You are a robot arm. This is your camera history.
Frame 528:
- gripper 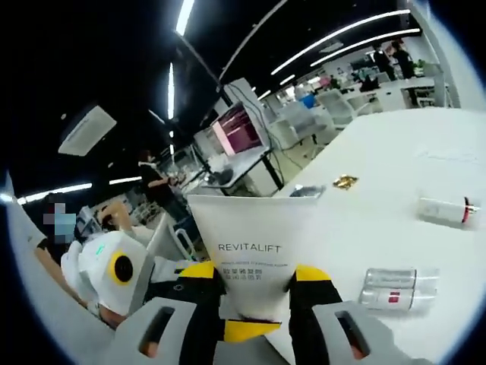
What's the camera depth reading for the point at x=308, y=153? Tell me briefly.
About 2.71 meters from the camera.

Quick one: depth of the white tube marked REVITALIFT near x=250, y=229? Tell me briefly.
It's 0.08 meters away.

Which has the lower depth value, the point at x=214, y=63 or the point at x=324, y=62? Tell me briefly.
I'd say the point at x=214, y=63.

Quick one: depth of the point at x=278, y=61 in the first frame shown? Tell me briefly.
It's roughly 3.80 meters from the lens.

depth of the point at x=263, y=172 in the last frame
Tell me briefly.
Roughly 2.07 meters from the viewpoint.

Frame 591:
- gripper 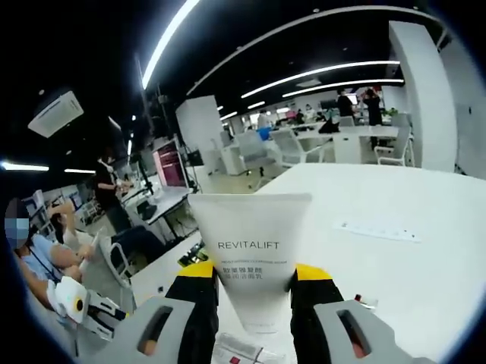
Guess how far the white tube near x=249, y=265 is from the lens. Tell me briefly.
Roughly 0.08 meters from the viewpoint.

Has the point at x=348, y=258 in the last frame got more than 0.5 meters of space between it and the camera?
no

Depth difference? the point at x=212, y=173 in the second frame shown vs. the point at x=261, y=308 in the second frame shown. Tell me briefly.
My estimate is 4.33 meters.

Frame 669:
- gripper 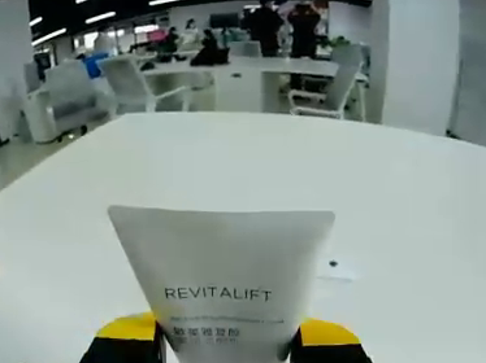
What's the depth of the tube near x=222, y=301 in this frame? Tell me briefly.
Depth: 0.08 meters.

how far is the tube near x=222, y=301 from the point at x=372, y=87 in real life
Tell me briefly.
That's roughly 2.81 meters.

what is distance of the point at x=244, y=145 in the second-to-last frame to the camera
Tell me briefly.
Close to 2.75 meters.

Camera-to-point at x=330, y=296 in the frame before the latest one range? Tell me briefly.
Its depth is about 0.06 meters.

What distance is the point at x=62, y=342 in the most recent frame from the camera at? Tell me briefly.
About 0.20 meters.

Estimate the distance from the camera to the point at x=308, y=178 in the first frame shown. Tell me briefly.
That's 0.55 meters.

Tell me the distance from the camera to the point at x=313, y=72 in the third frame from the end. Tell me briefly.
About 4.18 meters from the camera.

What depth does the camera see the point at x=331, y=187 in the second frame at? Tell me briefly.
About 0.65 meters from the camera.

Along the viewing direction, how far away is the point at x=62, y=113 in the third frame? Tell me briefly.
Approximately 2.07 meters.

